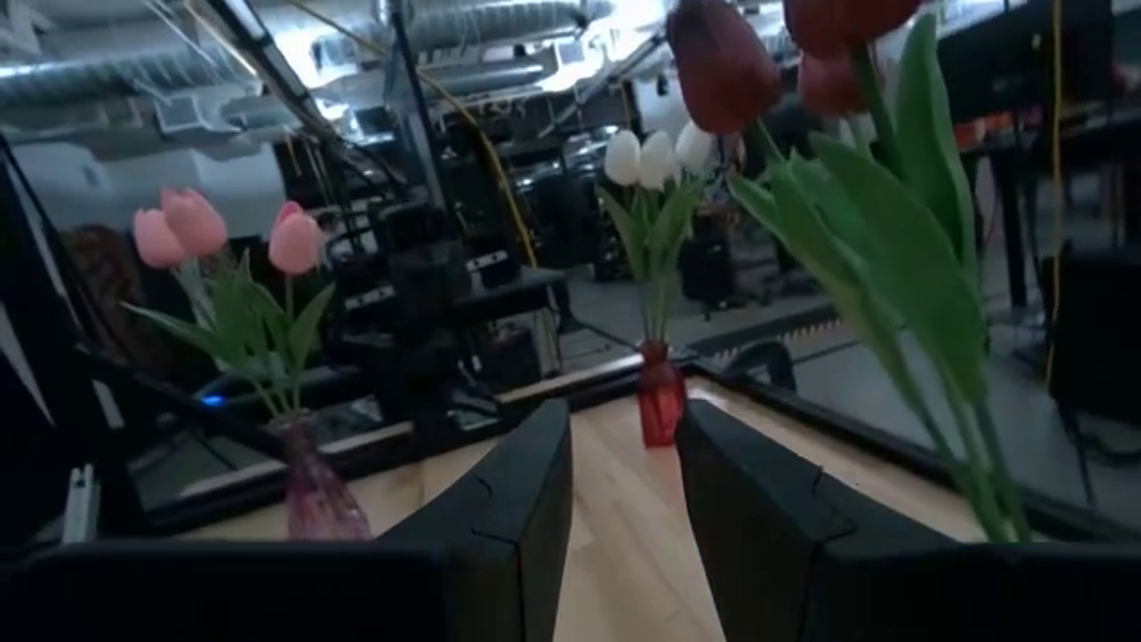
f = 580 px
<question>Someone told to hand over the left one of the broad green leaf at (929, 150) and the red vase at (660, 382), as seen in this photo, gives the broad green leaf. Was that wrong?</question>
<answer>yes</answer>
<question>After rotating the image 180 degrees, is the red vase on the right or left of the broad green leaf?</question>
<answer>right</answer>
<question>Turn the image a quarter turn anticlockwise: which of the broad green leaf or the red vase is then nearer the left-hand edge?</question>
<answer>the broad green leaf</answer>
